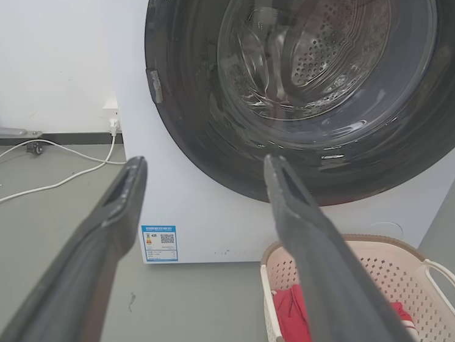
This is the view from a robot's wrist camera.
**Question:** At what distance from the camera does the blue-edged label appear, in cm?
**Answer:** It's about 62.4 centimetres away.

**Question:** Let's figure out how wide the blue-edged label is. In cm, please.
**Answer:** I'd put it at 7.0 centimetres.

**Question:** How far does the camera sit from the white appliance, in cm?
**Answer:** Maybe 60.6 centimetres.

